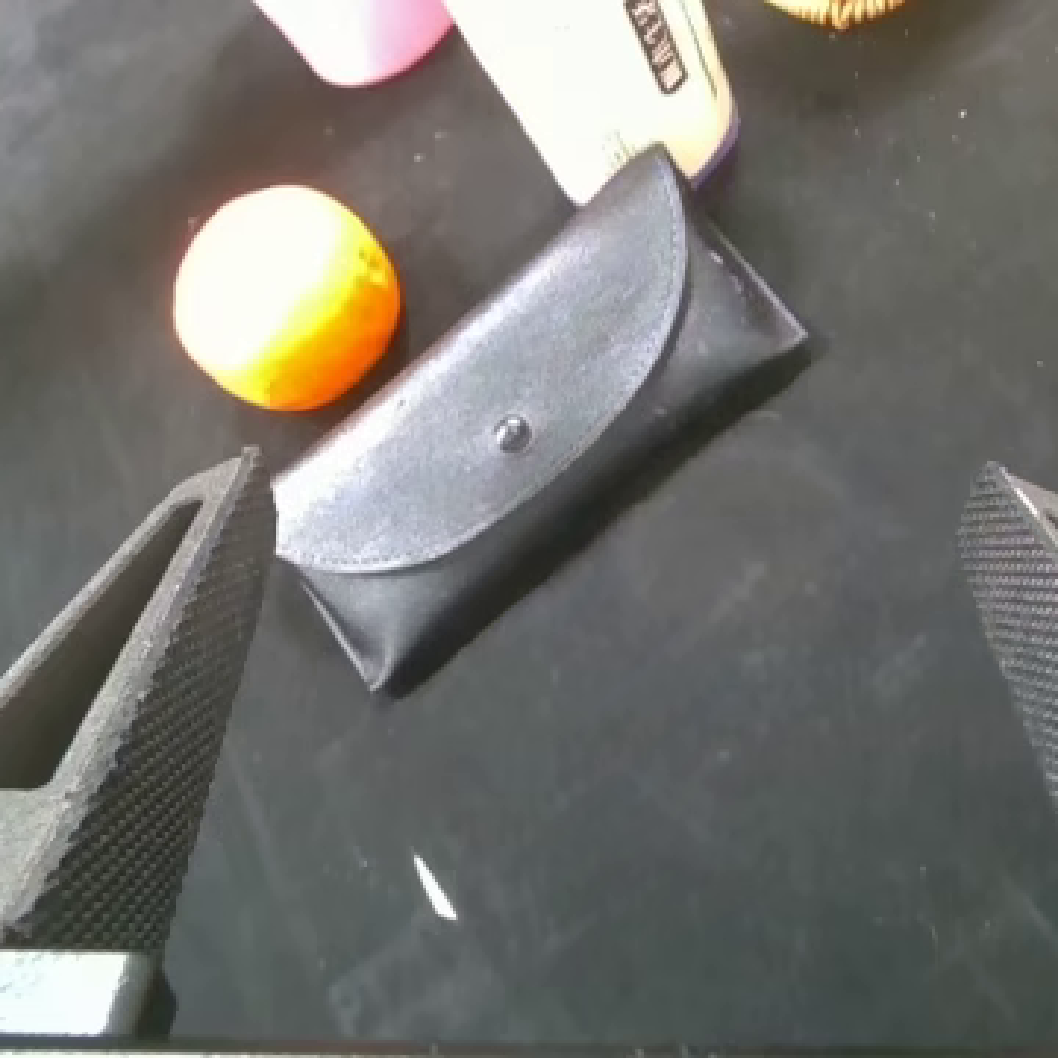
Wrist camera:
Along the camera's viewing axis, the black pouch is 263 mm out.
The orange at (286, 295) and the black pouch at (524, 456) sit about 104 mm from each other.
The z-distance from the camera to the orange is 305 mm.
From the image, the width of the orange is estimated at 75 mm.
